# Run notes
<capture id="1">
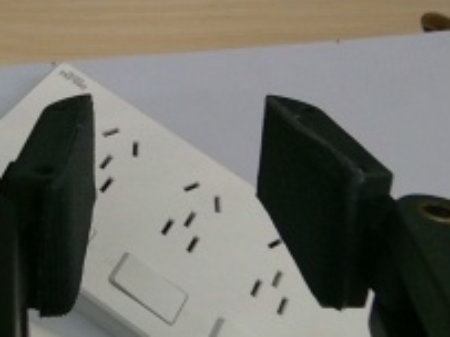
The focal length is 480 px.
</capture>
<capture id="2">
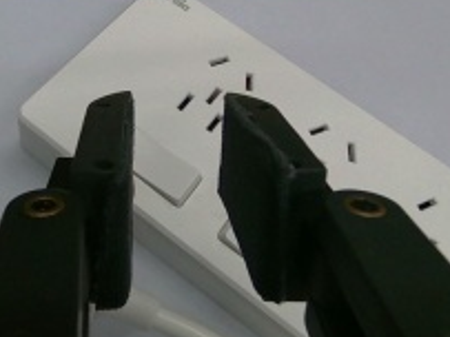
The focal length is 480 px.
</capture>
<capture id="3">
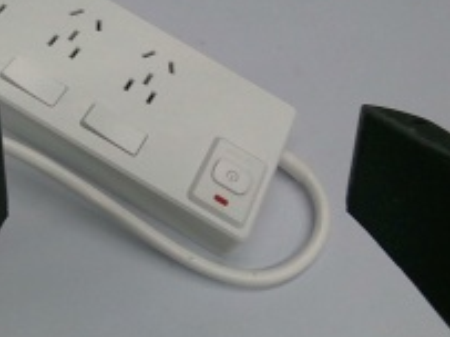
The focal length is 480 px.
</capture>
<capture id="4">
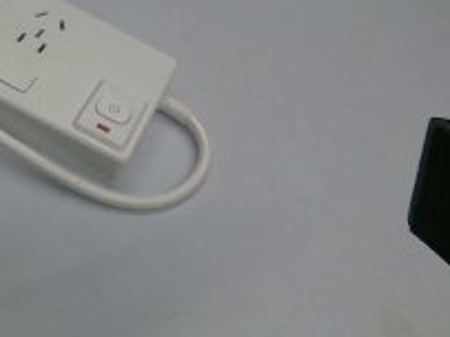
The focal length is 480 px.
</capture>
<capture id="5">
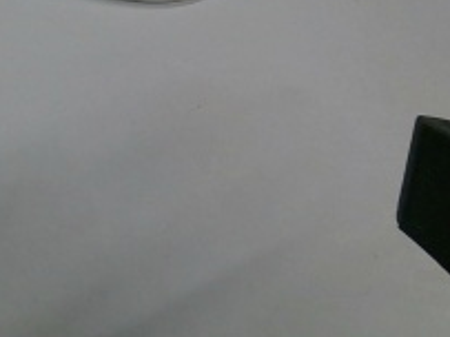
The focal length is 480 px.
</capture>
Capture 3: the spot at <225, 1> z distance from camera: 0.32 m.
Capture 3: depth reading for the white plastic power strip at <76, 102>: 0.22 m.
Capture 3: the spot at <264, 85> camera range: 0.30 m.
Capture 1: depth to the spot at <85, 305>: 0.19 m.
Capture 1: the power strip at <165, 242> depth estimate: 0.20 m.
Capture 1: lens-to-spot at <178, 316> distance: 0.19 m.
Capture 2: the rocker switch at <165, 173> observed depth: 0.16 m.
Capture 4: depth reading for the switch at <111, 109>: 0.24 m.
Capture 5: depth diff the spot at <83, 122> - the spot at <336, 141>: -0.03 m.
